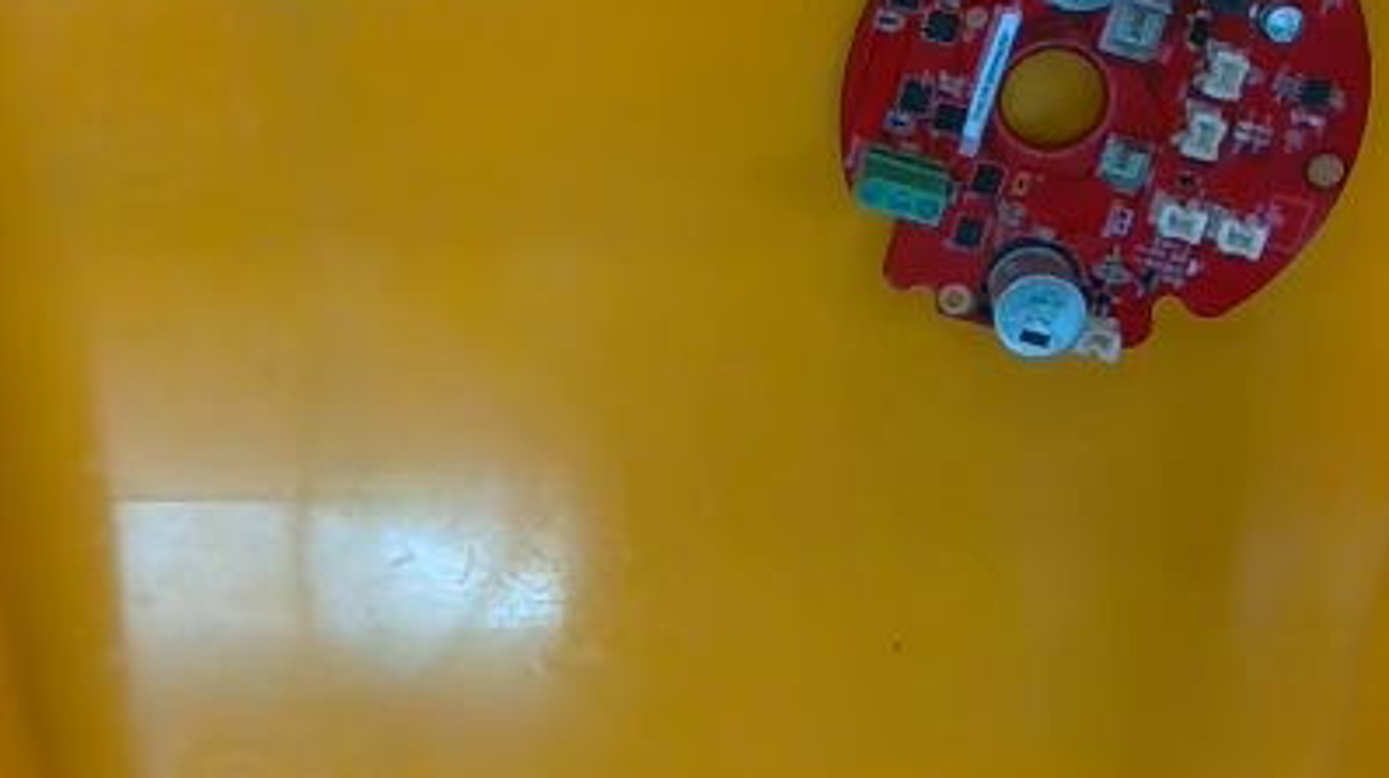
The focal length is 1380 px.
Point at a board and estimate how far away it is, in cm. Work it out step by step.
Pixel: (964, 61)
Endpoints: (839, 115), (1366, 115)
Apparent size = 1366 − 839 = 527 px
True size ≈ 9.2 cm
Depth = focal length × true size / apparent size = 1380 × 9.2 / 527 = 24.1 cm
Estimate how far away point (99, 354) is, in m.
0.27
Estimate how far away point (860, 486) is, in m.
0.29
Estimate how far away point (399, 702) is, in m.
0.31
